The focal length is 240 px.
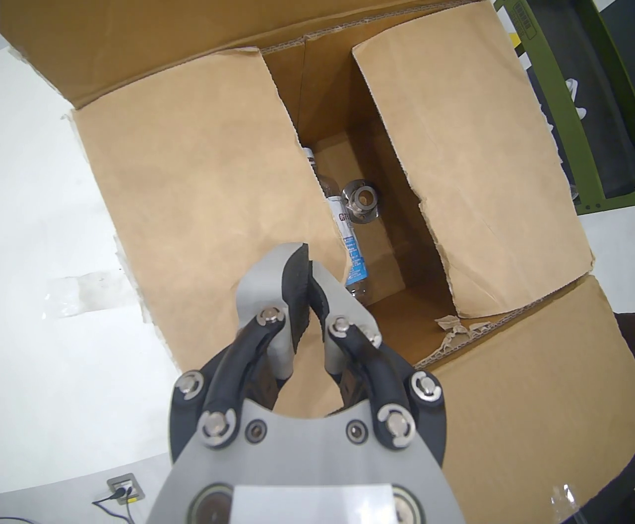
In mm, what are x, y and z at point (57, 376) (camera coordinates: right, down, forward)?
(-317, 141, 271)

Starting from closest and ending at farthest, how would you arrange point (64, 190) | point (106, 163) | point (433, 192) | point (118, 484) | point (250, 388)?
point (250, 388) → point (106, 163) → point (433, 192) → point (64, 190) → point (118, 484)

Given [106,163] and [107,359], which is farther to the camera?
[107,359]

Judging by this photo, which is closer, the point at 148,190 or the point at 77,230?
the point at 148,190

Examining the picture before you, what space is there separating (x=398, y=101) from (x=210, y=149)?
0.436 feet

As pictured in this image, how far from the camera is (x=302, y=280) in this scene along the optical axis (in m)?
0.112

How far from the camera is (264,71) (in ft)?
0.469

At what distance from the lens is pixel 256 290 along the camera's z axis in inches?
3.71

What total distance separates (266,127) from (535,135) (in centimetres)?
20.1

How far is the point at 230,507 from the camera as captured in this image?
0.051 meters

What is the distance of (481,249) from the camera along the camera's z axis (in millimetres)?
165

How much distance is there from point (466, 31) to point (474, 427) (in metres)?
0.282

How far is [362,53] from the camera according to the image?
16.6 cm

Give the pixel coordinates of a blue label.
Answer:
(350, 239)

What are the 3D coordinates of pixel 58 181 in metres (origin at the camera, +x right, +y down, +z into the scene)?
(-0.311, -0.103, 0.270)

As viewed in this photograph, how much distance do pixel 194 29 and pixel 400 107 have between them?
139 mm

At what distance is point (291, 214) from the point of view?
0.470 ft

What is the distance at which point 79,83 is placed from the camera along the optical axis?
123 millimetres
